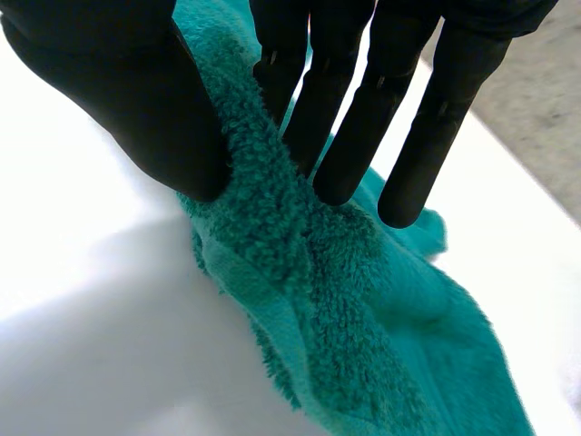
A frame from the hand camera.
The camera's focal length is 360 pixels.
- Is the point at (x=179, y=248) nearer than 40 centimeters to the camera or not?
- Yep
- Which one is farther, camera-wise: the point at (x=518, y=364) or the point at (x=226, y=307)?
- The point at (x=518, y=364)
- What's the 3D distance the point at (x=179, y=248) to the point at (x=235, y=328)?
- 5 centimeters
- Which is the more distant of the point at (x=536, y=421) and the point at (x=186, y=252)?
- The point at (x=536, y=421)
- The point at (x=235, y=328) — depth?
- 17 centimeters
